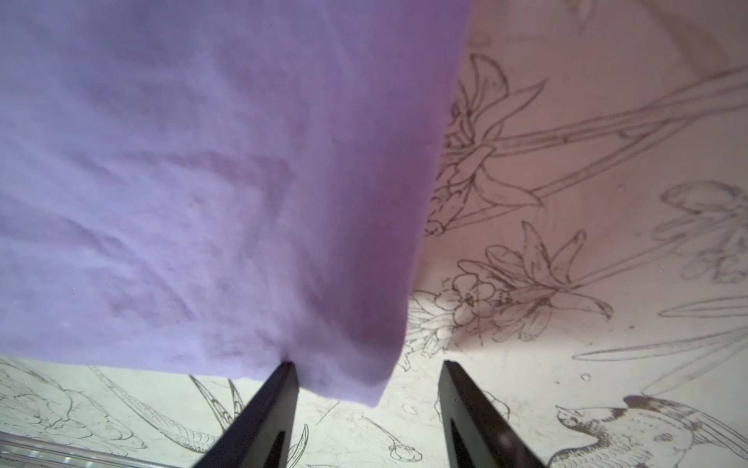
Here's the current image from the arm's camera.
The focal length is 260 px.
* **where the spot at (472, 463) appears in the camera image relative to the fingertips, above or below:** below
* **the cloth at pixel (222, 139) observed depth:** 5.7 centimetres
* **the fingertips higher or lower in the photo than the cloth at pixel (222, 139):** lower
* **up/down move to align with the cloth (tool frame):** 7.9 centimetres up
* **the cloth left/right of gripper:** left
